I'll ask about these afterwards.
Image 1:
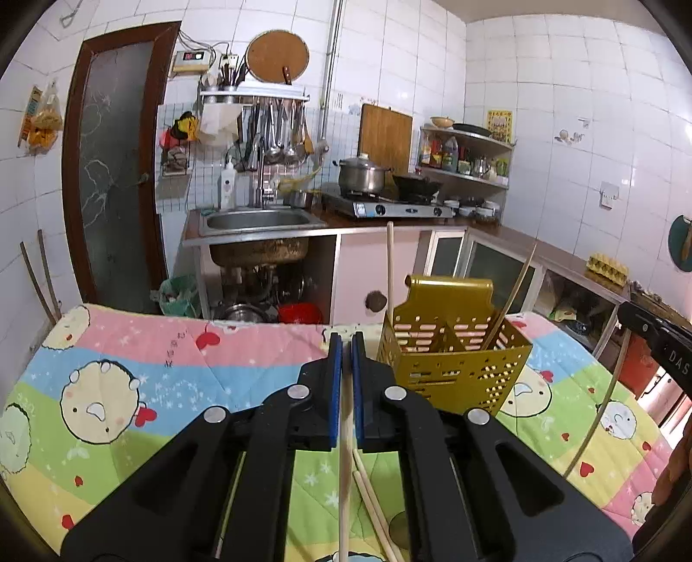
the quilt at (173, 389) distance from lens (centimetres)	26.1
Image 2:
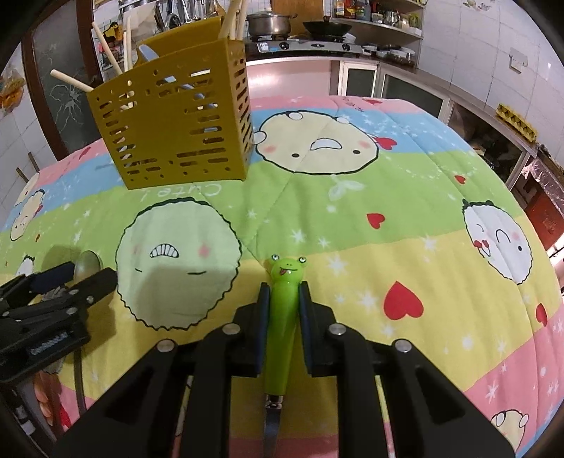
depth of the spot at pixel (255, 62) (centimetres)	77.2
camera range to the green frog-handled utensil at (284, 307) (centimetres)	11.0
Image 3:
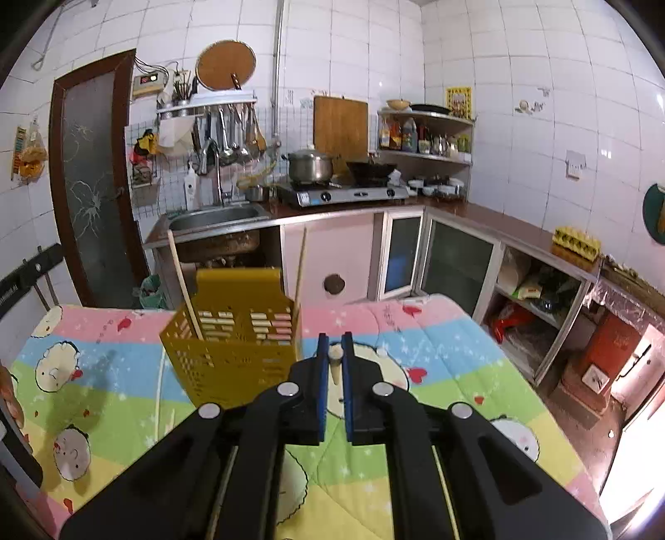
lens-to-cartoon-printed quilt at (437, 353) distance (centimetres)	36.4
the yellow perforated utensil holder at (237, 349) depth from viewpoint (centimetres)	22.6
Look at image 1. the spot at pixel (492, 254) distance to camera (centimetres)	140.6
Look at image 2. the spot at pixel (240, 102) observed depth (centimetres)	16.3
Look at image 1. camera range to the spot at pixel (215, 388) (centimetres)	28.1
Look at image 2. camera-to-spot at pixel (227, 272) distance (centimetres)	13.8
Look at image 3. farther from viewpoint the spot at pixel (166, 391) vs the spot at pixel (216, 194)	spot at pixel (216, 194)
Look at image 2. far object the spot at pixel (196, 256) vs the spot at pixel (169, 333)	spot at pixel (196, 256)
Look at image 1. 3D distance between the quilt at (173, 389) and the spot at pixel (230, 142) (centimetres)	124.2
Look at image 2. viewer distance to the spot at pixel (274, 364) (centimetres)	9.6
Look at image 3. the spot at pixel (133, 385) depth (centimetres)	27.3
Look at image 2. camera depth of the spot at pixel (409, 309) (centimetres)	10.9
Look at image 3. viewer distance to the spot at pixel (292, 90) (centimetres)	132.5
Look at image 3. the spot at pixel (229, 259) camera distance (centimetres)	135.3
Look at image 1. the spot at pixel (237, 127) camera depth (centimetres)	113.0
